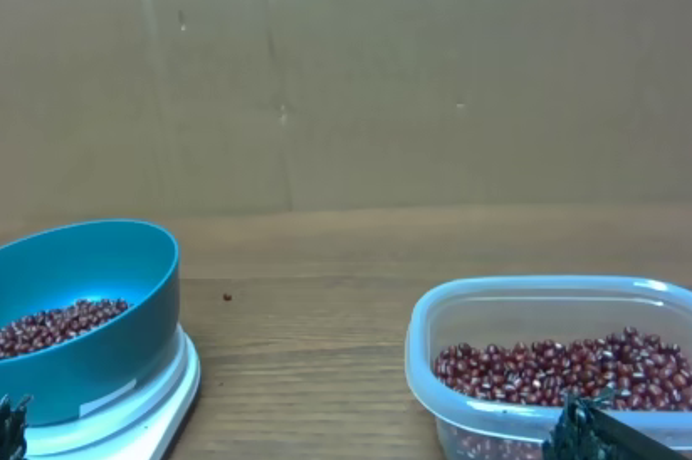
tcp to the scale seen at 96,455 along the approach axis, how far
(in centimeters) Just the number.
15.5
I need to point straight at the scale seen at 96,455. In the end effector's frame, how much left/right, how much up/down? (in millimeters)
112 left, 176 down
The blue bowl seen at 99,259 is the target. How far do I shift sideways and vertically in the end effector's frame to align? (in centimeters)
14.9 left, 12.4 down
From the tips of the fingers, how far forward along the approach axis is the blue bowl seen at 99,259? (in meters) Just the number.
0.299
